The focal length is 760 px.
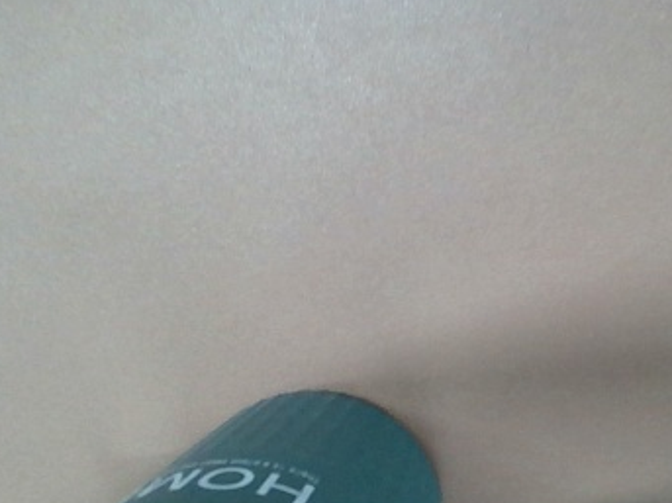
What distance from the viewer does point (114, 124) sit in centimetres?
22.8

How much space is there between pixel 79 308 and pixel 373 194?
0.312 ft

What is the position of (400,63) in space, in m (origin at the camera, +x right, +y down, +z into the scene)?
(0.018, -0.050, 0.209)

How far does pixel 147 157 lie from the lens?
0.744 ft

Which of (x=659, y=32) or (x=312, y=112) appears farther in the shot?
(x=312, y=112)

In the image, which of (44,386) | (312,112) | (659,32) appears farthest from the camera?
(44,386)

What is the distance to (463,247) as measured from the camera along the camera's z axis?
0.684 ft

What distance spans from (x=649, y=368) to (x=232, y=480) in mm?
119

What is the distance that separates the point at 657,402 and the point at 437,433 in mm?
63

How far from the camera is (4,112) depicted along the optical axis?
0.23m

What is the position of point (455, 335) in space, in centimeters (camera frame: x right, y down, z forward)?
(3.4, 2.4, 21.1)

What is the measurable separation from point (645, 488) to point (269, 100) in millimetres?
152

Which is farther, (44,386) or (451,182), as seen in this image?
(44,386)

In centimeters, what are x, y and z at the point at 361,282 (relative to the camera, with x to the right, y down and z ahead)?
(0.7, 0.9, 21.6)

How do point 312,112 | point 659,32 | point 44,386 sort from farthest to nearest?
point 44,386 → point 312,112 → point 659,32

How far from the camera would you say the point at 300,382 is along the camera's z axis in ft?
0.73

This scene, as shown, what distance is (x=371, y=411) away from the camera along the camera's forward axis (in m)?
0.21

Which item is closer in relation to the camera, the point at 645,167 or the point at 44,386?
the point at 645,167

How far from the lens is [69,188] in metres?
0.23

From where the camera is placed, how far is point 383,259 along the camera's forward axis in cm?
21.4

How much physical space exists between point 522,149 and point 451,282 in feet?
0.13

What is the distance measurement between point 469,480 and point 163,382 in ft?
0.31

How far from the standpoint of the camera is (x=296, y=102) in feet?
0.71
